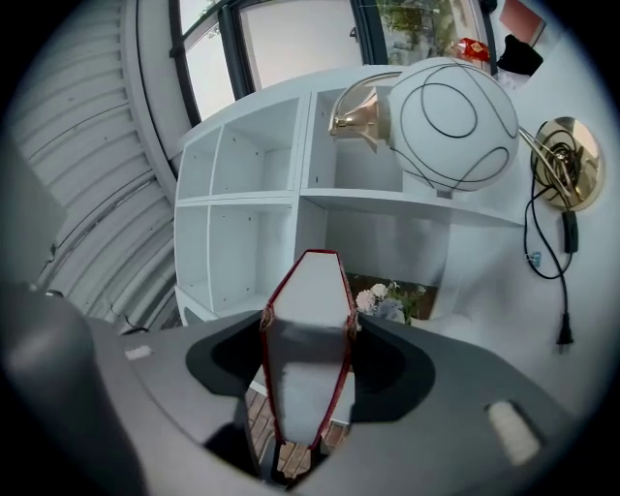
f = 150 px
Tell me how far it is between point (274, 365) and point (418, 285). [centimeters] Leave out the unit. 103.7
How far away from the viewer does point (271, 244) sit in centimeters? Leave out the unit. 61.9
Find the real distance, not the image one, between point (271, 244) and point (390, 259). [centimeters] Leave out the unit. 68.0
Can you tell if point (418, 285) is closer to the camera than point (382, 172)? no
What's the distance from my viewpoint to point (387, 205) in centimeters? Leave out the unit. 28.6
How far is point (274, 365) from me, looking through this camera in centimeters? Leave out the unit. 7.5
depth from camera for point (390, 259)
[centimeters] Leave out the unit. 81.0
